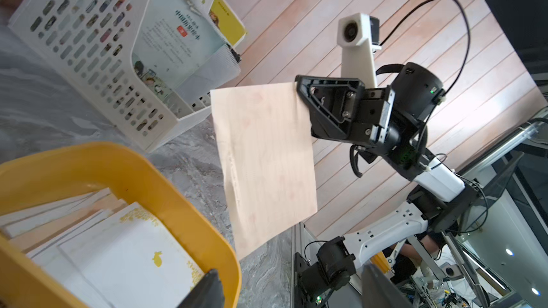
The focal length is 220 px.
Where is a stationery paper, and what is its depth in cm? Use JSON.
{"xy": [262, 119], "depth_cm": 19.2}
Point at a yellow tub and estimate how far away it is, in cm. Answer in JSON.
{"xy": [39, 178], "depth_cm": 19.6}
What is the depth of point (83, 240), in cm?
22.1
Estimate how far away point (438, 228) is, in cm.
50.7
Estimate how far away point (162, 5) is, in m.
0.369
